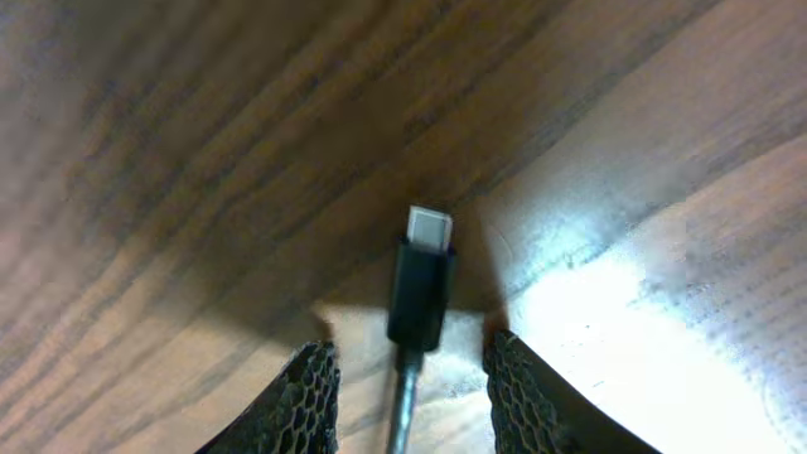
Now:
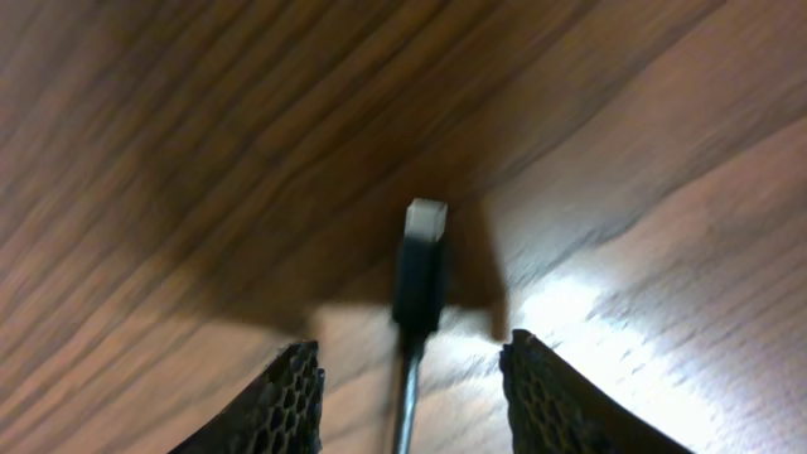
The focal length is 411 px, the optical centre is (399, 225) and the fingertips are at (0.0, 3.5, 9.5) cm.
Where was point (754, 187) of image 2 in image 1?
[739, 211]
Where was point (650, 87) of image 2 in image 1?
[627, 101]
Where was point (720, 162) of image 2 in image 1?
[703, 184]
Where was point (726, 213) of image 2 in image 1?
[707, 239]
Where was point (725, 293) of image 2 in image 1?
[707, 316]
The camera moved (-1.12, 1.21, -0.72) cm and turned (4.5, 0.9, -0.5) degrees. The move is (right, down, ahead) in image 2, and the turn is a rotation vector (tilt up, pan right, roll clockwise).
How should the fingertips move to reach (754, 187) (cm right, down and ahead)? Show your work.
Match in image 1: (739, 211)
Lens distortion: small
With the camera's turn undone = (739, 211) rotated by (-4.5, -0.9, 0.5) degrees = (728, 246)
Parallax in y = 246 − 187 = 59 px
Pixels from centre = 246 − 225 = 21 px
Depth = (focal length × move down − pixels from centre × move ahead) ÷ parallax = (411 × 1.21 − 21 × (-0.72)) ÷ 59 = (497.31 − (-15.12)) ÷ 59 = 512.43 ÷ 59 = 8.7 cm
Right of the camera = (x − centre x) × depth ÷ focal length = (754 − 399) × 8.7 ÷ 411 = 7.5 cm
Down from the camera = (y − centre y) × depth ÷ focal length = (187 − 225) × 8.7 ÷ 411 = -0.8 cm
From the fingertips = (right, down, depth) − fingertips = (7.5, -0.8, 8.7) − (0.0, 3.5, 9.5) = (7.5, -4.3, -0.8) cm
Between the fingers? no
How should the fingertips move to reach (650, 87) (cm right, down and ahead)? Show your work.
Match in image 1: (627, 101)
Lens distortion: small
With the camera's turn undone = (627, 101) rotated by (-4.5, -0.9, 0.5) degrees = (615, 138)
Parallax in y = 138 − 87 = 51 px
Pixels from centre = 138 − 225 = -87 px
Depth = (focal length × move down − pixels from centre × move ahead) ÷ parallax = (411 × 1.21 − (-87) × (-0.72)) ÷ 51 = (497.31 − 62.64) ÷ 51 = 434.67 ÷ 51 = 8.5 cm
Right of the camera = (x − centre x) × depth ÷ focal length = (650 − 399) × 8.5 ÷ 411 = 5.2 cm
Down from the camera = (y − centre y) × depth ÷ focal length = (87 − 225) × 8.5 ÷ 411 = -2.9 cm
From the fingertips = (right, down, depth) − fingertips = (5.2, -2.9, 8.5) − (0.0, 3.5, 9.5) = (5.2, -6.4, -1.0) cm
Between the fingers? no
